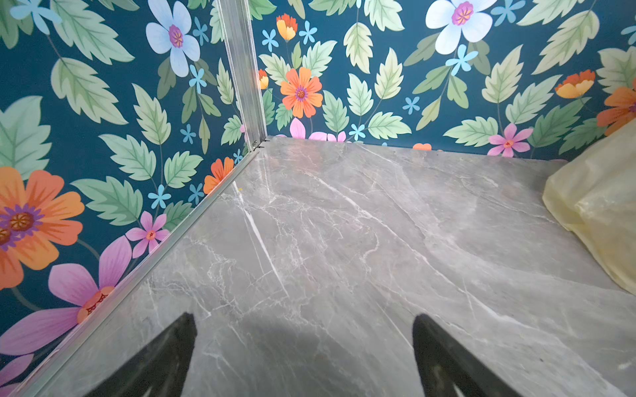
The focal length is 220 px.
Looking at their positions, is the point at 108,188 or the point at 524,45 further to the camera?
the point at 524,45

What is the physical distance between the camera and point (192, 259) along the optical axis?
0.24 m

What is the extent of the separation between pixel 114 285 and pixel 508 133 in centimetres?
62.5

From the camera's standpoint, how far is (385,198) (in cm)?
29.9

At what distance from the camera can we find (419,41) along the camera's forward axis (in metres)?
0.34

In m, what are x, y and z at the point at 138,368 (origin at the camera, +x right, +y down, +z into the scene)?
(-0.048, 0.045, 0.063)

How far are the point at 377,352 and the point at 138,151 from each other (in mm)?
338

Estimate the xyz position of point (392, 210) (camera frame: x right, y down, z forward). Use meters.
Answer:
(0.110, 0.011, 0.280)

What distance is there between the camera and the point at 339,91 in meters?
0.42

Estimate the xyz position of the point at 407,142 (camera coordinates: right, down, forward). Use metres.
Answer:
(0.199, -0.107, 0.432)

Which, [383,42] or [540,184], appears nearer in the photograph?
[540,184]

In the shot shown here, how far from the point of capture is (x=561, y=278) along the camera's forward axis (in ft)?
0.66

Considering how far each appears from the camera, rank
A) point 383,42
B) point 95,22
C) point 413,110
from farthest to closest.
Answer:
point 413,110
point 383,42
point 95,22

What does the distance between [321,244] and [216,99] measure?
1.057 feet

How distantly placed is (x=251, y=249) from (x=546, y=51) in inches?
18.53

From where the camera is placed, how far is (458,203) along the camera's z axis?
0.931ft

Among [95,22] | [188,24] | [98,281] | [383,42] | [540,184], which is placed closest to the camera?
[95,22]

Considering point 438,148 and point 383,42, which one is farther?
point 438,148

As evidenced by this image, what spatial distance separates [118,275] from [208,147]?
0.23m

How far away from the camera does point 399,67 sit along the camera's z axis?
371 millimetres

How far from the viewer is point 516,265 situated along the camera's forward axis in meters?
0.21

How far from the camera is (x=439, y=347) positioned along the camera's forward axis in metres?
0.07

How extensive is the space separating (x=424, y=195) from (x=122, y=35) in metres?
0.41
